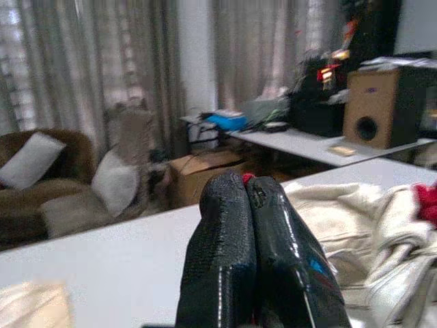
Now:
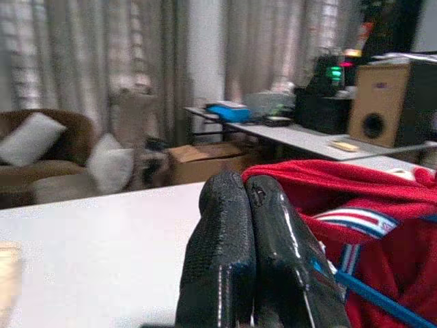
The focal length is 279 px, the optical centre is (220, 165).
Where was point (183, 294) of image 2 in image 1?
on the gripper
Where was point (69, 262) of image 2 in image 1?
[109, 294]
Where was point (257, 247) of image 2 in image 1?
on the gripper
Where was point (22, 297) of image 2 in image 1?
out of view
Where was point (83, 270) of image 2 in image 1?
[124, 301]
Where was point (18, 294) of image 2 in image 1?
out of view
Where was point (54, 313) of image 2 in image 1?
out of view
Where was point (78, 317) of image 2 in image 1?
out of view
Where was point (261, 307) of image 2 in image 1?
on the gripper
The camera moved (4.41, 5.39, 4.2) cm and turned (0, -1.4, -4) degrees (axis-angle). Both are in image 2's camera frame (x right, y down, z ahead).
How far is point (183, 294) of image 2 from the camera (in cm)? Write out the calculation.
Match in image 1: it moves with the camera, so can't triangulate
Depth ≈ 6.0 cm
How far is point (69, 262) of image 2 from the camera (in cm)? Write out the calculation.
Match in image 1: (109, 294)
Lens distortion: small
Without the rotation = (109, 294) rotated by (0, 1.4, 4) degrees = (108, 285)
Parallax in x = 108 − 69 = 39 px
Pixels from centre = 108 − 220 = -112 px
Depth = (focal length × move right − pixels from centre × move ahead) / parallax = (279 × 4.41 − (-112) × 4.2) / 39 = (1230.39 − (-470.4)) / 39 = 1700.79 / 39 = 43.6 cm
